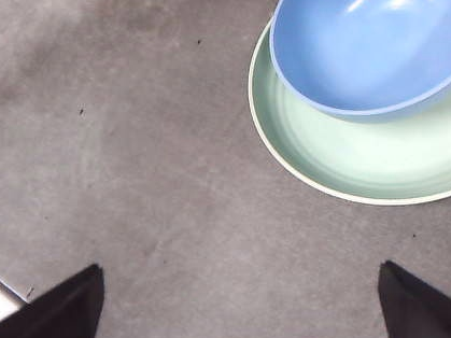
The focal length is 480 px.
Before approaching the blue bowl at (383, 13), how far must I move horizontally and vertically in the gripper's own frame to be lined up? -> 10.3 centimeters right, 4.5 centimeters up
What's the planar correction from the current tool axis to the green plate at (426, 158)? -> 12.2 centimeters right, 4.2 centimeters down
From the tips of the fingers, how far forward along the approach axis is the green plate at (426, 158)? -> Around 19.6 centimeters
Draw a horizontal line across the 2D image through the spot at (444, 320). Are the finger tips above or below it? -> Above
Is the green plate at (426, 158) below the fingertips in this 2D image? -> No
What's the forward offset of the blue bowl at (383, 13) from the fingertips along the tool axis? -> Around 26.6 centimeters
